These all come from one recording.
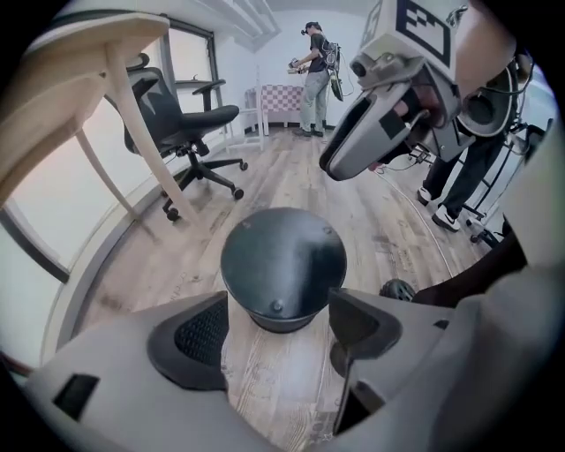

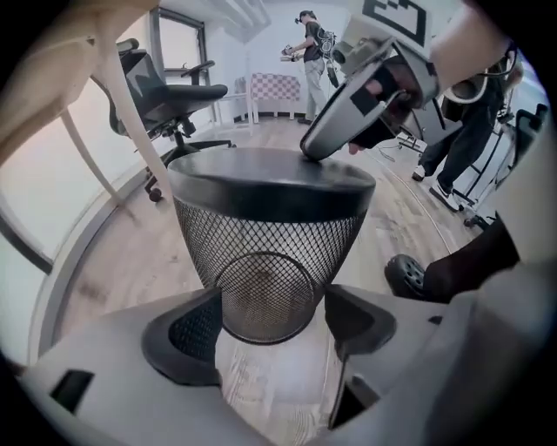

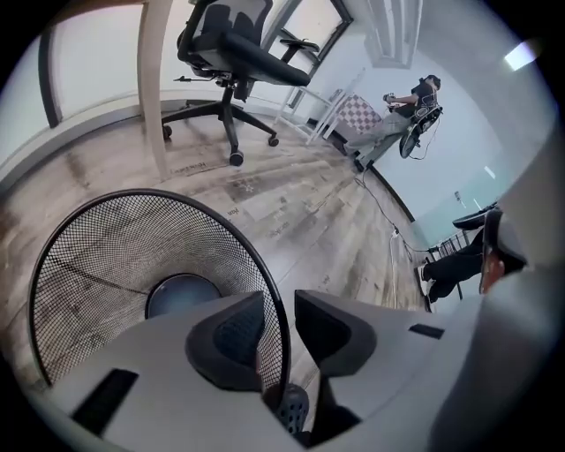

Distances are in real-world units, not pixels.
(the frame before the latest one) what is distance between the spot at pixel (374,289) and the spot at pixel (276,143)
117.4 cm.
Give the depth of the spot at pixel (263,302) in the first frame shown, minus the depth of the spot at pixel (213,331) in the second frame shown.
8.1 cm.
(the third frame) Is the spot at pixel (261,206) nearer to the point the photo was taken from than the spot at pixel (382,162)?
Yep.
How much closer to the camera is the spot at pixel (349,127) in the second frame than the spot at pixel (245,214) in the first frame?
56.2 cm.
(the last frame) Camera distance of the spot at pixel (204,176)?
45.0 cm.
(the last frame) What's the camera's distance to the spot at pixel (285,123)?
123.2 cm.
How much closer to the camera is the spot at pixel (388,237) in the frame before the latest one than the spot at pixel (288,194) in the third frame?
21.0 cm.
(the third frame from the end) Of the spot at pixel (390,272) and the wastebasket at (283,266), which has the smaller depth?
The wastebasket at (283,266).
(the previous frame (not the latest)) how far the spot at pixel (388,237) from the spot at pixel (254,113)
224.6 cm.
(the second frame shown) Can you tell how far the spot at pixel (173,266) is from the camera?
33.4 cm.
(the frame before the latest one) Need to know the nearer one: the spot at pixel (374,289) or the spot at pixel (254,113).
The spot at pixel (374,289).
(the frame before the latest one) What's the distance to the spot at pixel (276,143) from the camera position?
102.8 cm.
